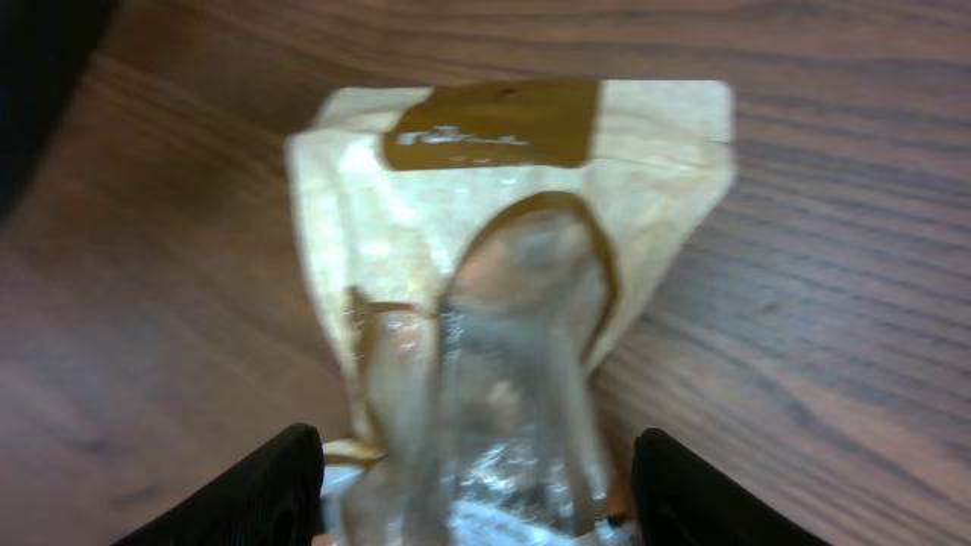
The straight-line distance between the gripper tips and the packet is eight centimetres.
